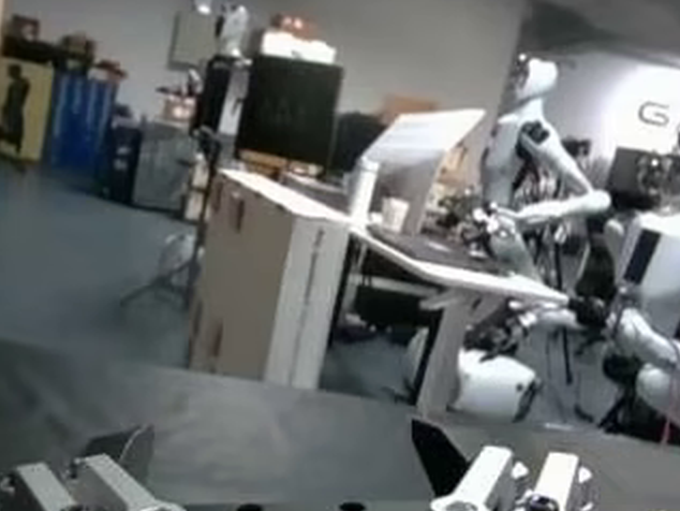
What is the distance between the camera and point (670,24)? Around 5.69 metres.
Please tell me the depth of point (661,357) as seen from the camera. Around 1.83 metres.
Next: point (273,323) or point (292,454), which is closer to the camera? Point (292,454).
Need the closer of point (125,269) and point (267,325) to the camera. Point (267,325).
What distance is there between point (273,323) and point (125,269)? Around 2.93 metres.
